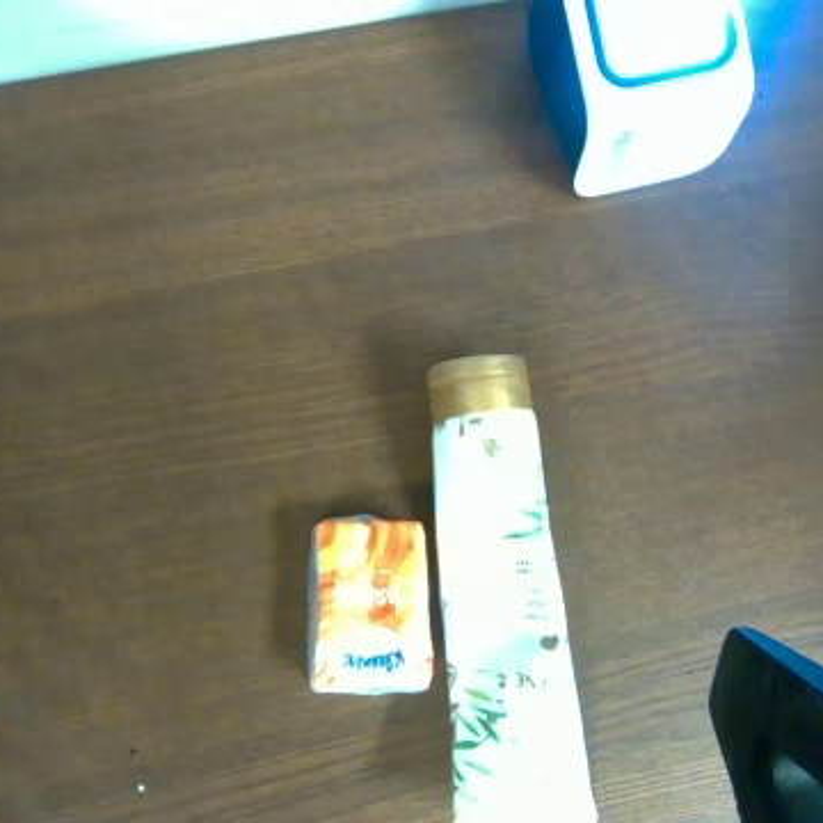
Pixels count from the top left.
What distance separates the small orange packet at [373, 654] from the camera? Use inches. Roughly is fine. 13 inches
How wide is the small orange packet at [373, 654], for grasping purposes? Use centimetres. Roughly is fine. 5 centimetres
